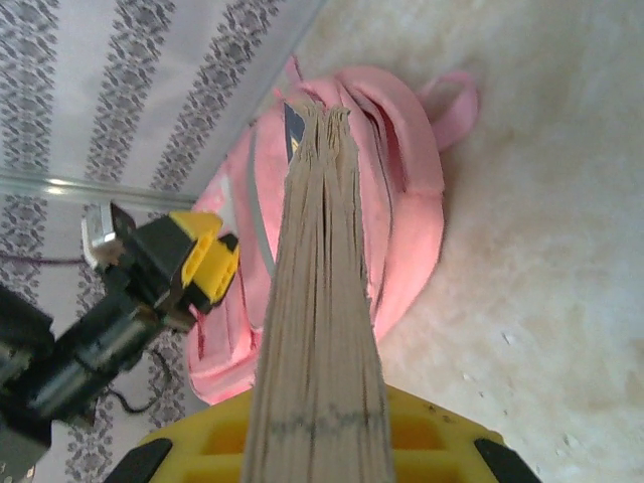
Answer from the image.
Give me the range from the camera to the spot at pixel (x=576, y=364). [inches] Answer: Roughly 10.0 in from the viewpoint.
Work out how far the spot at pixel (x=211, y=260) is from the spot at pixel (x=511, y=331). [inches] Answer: I get 10.2 in.
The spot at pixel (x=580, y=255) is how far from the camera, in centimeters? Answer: Its depth is about 25.7 cm.
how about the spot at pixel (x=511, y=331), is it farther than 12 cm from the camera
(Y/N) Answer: Y
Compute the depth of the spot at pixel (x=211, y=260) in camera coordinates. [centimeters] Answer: Its depth is about 36.9 cm.
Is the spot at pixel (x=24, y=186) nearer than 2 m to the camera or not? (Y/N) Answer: Y
